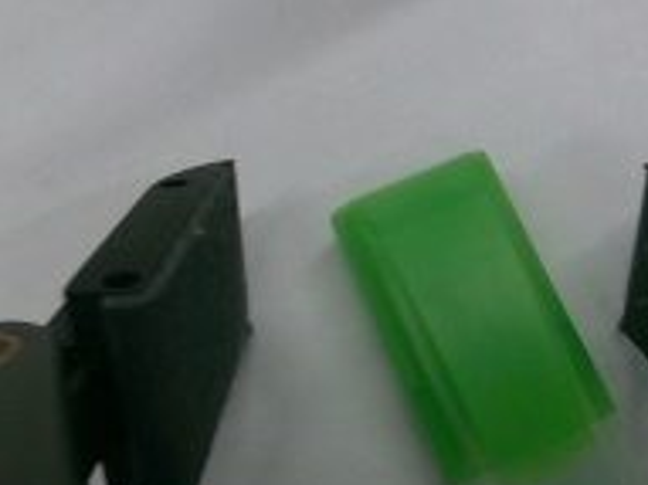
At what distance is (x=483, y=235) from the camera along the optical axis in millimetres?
95

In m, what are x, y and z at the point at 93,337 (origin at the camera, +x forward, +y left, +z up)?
(0.072, 0.022, -0.009)

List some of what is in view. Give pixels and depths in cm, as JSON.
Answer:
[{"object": "green-capped highlighter", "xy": [486, 340], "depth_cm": 9.1}]

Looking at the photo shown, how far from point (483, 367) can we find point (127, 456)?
43mm

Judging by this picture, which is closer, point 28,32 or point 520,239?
point 520,239

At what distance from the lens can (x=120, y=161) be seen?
0.115 metres

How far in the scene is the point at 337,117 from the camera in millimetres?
116

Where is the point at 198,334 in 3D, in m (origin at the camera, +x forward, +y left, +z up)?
(0.081, 0.013, -0.010)

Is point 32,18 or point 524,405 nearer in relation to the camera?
point 524,405

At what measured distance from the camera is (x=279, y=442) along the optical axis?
0.103 m

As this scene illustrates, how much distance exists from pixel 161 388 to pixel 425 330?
0.116ft

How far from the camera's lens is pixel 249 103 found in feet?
0.383

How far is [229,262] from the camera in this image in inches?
3.64

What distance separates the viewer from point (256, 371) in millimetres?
106

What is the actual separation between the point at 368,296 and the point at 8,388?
0.048 metres

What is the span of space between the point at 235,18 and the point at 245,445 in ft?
0.218

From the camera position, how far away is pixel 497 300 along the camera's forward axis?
93 mm
